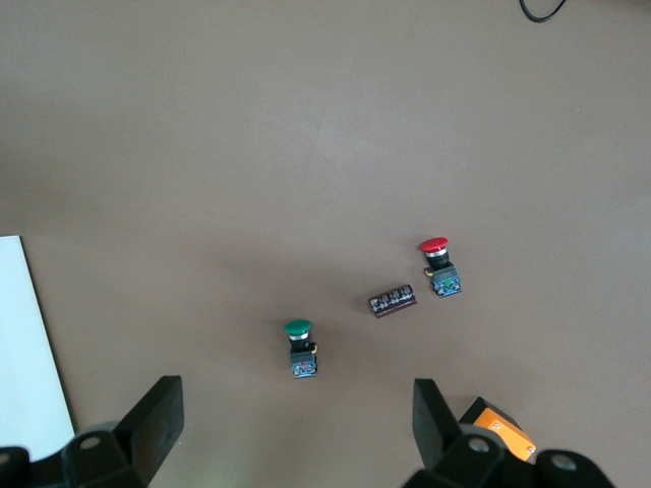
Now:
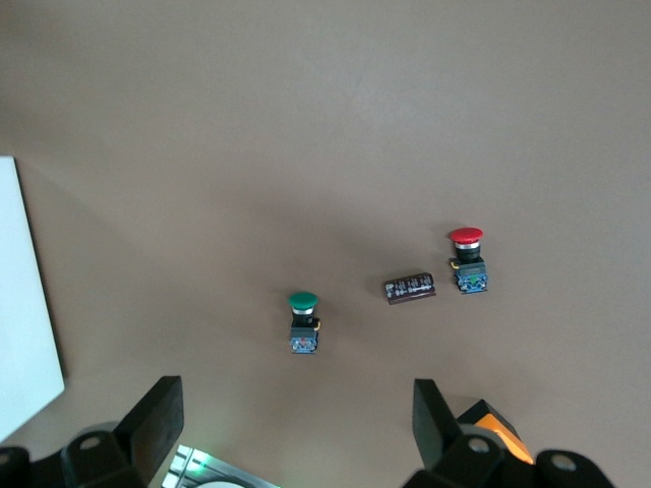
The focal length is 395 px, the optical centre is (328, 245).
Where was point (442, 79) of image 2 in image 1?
[389, 115]
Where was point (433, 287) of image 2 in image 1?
[413, 295]
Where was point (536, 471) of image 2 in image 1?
on the gripper
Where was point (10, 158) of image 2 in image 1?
[16, 236]
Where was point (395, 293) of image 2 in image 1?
[380, 306]
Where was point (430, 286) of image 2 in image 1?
[410, 295]
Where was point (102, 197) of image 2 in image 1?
[102, 260]
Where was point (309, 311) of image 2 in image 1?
[305, 336]
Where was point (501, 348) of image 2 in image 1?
[486, 343]
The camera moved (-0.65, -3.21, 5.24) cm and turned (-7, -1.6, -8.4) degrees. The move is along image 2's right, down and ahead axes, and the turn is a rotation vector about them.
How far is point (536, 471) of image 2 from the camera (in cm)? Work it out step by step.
In image 1: it moves with the camera, so can't triangulate
Depth by eye ≈ 9.8 cm
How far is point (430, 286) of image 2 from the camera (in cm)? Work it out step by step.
In image 1: (410, 295)
Lens distortion: small
Without the rotation = (410, 295) rotated by (7, 1.6, 8.4) degrees = (416, 259)
Disparity in y = 259 - 286 = -27 px
Pixels from centre = 259 - 245 = 14 px
Depth = (focal length * move down - pixels from centre * move ahead) / disparity = (395 * (-3.21) - 14 * 5.24) / (-27) = (-1267.95 - 73.36) / (-27) = -1341.31 / (-27) = 49.7 cm
